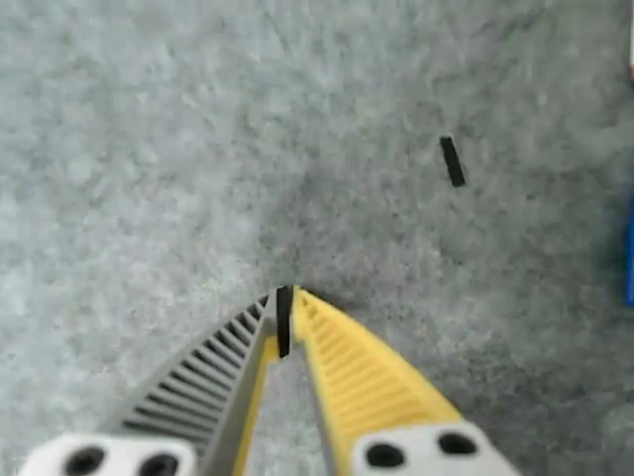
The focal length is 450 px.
The estimated depth of the small black chip near (453, 162) from the camera is 11.0 centimeters.
The estimated depth of the spot at (338, 122) from the camera is 10.8 centimeters.
The estimated depth of the spot at (205, 385) from the camera is 9.2 centimeters.
The estimated depth of the spot at (353, 188) from the camera is 11.3 centimeters.
The estimated depth of the spot at (291, 258) from the camera is 11.8 centimeters.
The estimated depth of the spot at (213, 349) from the camera is 10.4 centimeters.
The actual distance between the spot at (205, 385) and the small black chip near (453, 162) is close to 7.6 centimeters.
Along the camera's viewing axis, the spot at (49, 121) is 10.9 centimeters out.
